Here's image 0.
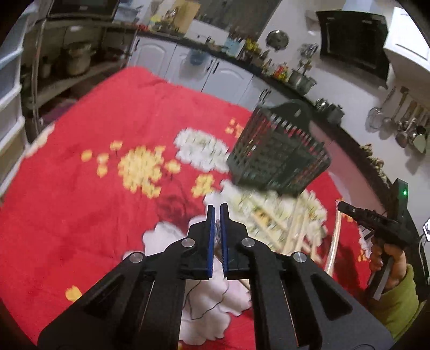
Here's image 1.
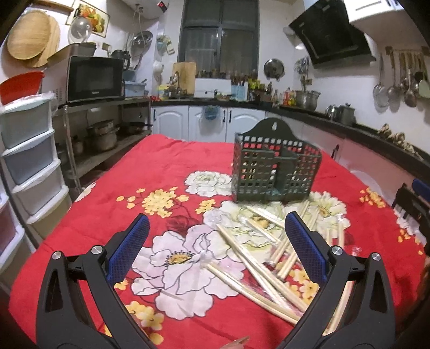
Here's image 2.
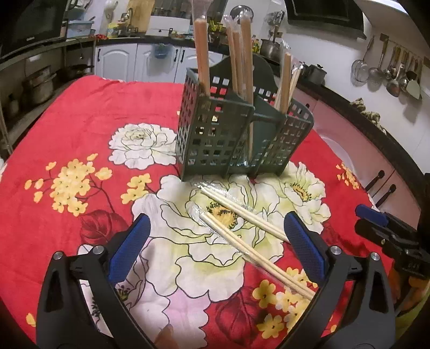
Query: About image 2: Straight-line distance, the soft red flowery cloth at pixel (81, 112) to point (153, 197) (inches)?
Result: It's about 10.5 inches.
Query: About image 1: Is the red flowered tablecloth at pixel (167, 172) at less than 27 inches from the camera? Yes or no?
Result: Yes.
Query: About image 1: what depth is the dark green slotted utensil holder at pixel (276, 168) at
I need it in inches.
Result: Roughly 11.9 inches.
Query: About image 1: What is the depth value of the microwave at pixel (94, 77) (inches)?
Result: Depth: 24.8 inches.
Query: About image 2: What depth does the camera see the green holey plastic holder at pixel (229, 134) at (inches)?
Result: Somewhere near 7.1 inches.
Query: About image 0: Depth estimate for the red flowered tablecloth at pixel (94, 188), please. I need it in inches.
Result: It's about 6.1 inches away.
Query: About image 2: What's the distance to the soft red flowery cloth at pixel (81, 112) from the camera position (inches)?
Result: About 9.5 inches.
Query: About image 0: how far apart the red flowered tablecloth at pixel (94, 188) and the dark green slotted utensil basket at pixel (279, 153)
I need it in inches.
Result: approx 10.2 inches
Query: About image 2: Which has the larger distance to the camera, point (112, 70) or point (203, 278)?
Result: Point (112, 70), I'd say.
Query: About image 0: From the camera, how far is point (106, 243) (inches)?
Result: Looks like 4.8 inches.
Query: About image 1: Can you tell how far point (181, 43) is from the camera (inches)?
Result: It's roughly 72.8 inches from the lens.
